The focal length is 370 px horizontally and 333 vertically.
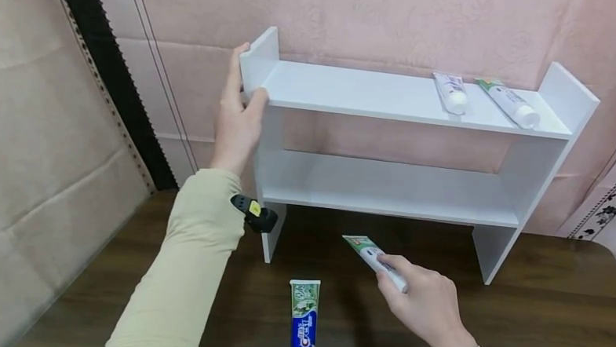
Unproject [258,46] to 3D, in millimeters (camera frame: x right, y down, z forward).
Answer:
(-57, -167, 485)

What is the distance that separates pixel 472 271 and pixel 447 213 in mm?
199

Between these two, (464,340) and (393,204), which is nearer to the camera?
(464,340)

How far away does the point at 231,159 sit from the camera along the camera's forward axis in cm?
42.8

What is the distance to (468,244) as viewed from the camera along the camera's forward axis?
0.72 m

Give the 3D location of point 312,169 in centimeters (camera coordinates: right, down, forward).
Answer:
(0.8, -0.6, 62.7)

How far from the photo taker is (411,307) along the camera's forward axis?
1.258 ft

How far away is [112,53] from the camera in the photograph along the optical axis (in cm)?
67.4

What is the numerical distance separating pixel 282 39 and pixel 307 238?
1.333ft

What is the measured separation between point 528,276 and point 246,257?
543mm

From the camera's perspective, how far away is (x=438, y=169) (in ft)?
2.11

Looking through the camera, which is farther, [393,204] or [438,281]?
[393,204]

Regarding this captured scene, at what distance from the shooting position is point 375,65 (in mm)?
609

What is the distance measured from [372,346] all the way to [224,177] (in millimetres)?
362

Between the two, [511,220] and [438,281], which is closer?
[438,281]

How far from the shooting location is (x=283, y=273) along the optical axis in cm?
66.3

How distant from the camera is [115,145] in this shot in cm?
77.4

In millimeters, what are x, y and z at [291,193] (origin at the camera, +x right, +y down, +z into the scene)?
(-23, 35, 575)

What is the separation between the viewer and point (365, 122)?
26.28 inches

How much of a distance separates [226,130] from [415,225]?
0.52m

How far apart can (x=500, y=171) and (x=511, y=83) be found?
7.31 inches
